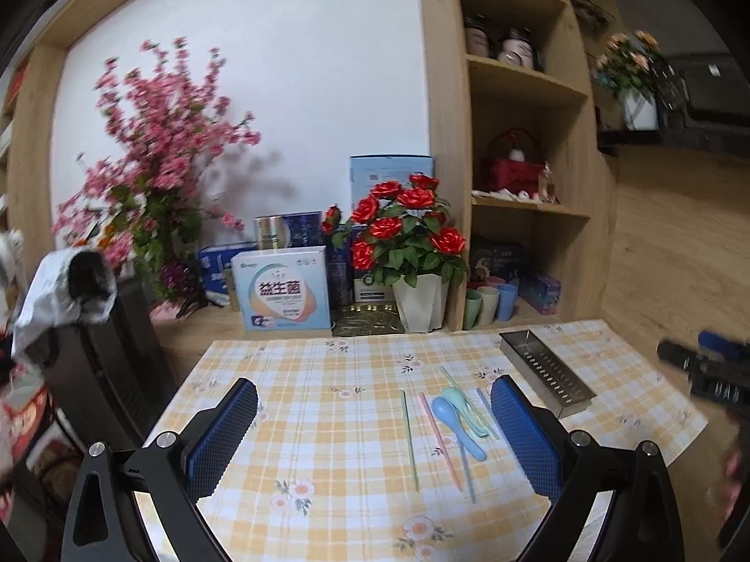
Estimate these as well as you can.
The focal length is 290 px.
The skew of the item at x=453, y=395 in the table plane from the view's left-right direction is 70°.
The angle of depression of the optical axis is 19°.
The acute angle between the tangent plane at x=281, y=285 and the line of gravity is 1°.
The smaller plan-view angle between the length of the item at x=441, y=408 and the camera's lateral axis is 63°.
